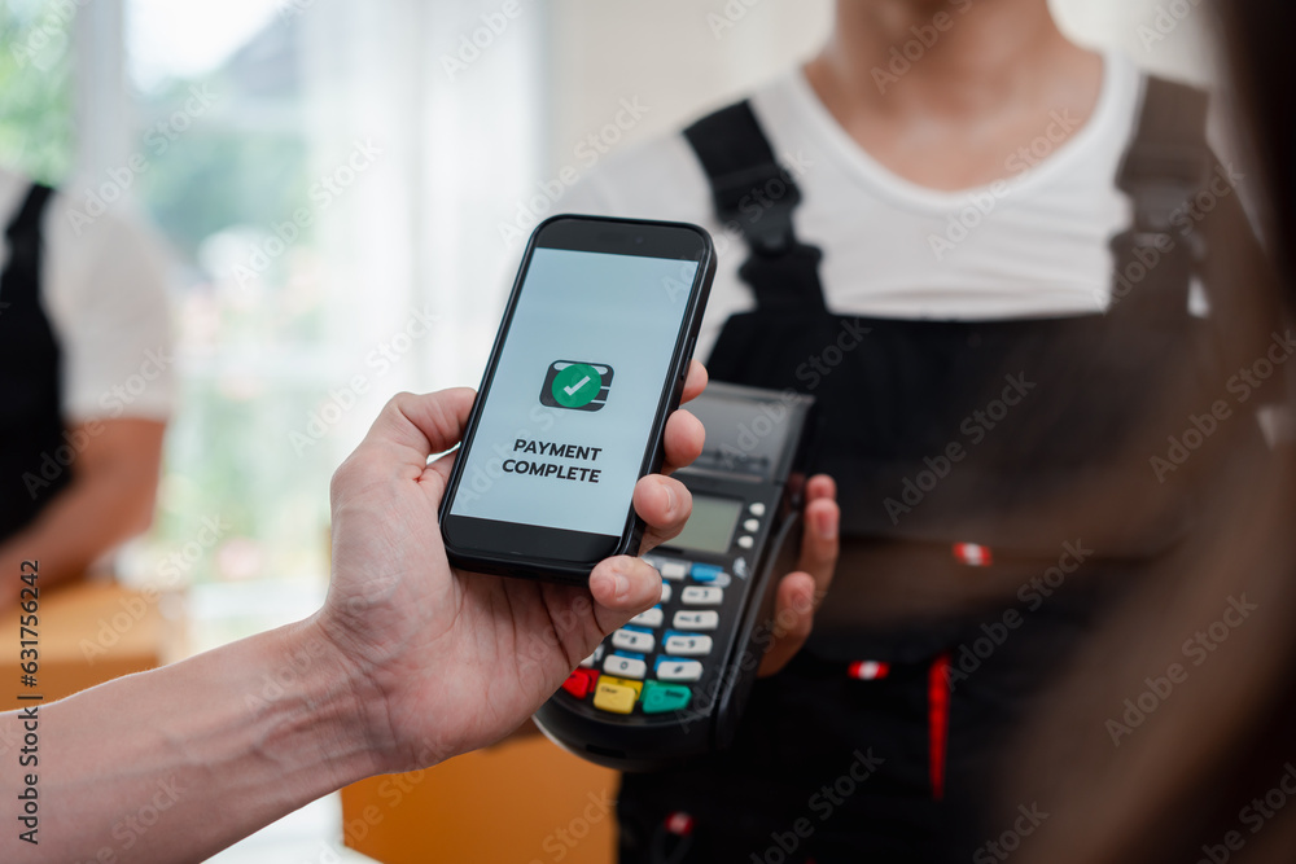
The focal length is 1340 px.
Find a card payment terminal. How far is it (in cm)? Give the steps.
Pixel: (703, 596)
Edges: (621, 767), (792, 394)
Span in pixels = √((792 − 621)² + (767 − 394)²) = 410 px
Actual span ≈ 18.1 cm
Depth = focal length × actual span ÷ span in pixels = 1340 × 18.1 ÷ 410 = 59.2 cm
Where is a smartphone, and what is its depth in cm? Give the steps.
Pixel: (576, 397)
Edges: (506, 573), (646, 223)
Span in pixels = √((646 − 506)² + (573 − 223)²) = 377 px
Actual span ≈ 15.6 cm
Depth = focal length × actual span ÷ span in pixels = 1340 × 15.6 ÷ 377 = 55.4 cm
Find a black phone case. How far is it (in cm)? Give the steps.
Pixel: (653, 442)
Edges: (508, 574), (674, 222)
Span in pixels = √((674 − 508)² + (574 − 222)²) = 389 px
Actual span ≈ 15.5 cm
Depth = focal length × actual span ÷ span in pixels = 1340 × 15.5 ÷ 389 = 53.4 cm
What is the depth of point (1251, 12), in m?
0.304
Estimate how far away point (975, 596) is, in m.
0.657
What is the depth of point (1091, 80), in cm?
71.6
